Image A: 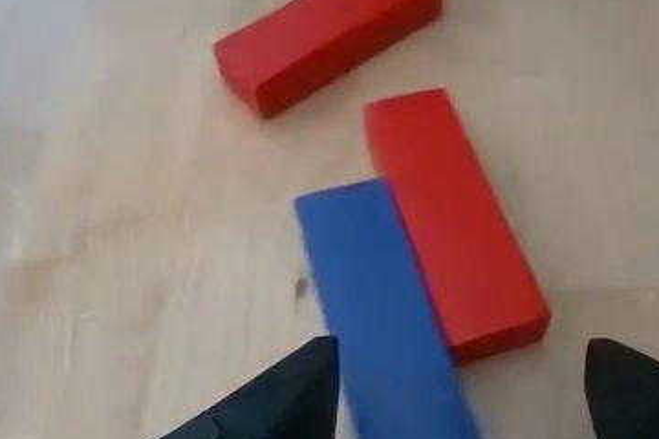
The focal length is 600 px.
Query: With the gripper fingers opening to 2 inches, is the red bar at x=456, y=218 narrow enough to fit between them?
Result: Yes.
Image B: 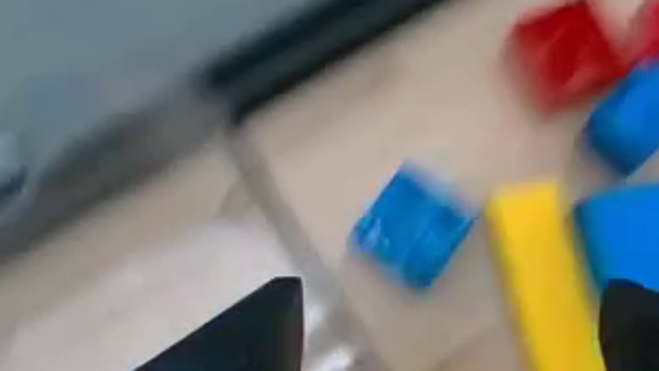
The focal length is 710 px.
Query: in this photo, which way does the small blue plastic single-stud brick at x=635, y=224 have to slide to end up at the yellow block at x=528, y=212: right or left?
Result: Left.
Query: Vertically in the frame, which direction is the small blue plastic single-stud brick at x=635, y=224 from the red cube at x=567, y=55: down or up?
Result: Down.
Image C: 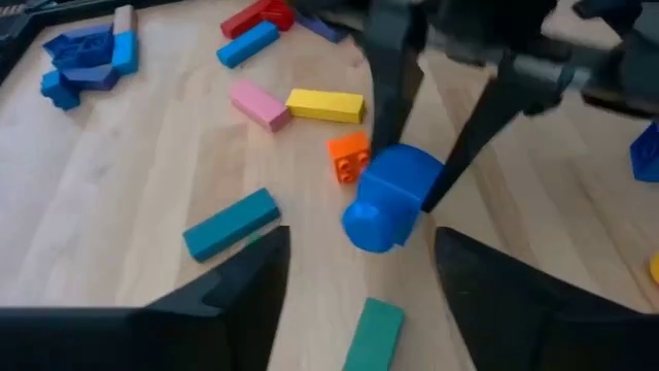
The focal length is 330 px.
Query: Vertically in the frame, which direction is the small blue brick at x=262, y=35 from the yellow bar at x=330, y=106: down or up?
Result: Up.
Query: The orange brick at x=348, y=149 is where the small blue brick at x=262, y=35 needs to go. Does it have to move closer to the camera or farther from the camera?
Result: Closer.
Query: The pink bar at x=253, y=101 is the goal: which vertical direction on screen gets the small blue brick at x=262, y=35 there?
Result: Down.
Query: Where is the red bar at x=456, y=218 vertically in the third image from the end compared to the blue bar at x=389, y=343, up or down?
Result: Up.
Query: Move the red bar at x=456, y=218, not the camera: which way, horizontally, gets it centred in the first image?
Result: Left.
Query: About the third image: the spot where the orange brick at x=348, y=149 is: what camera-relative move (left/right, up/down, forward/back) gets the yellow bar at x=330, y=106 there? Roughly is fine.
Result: 1 inch right, 2 inches down and 2 inches back.
